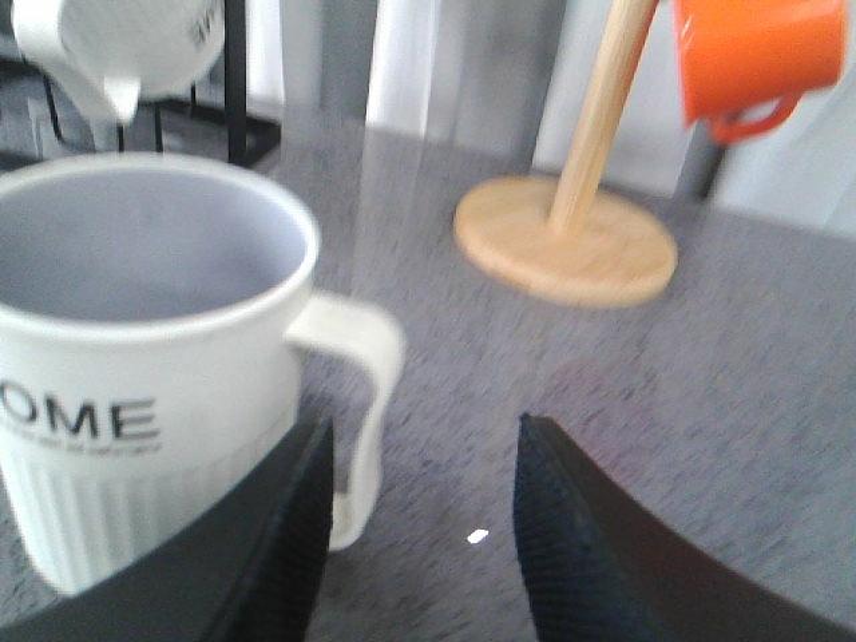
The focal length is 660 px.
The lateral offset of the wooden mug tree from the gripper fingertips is 7.7 cm to the right.
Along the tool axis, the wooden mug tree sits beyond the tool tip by 27.1 cm.
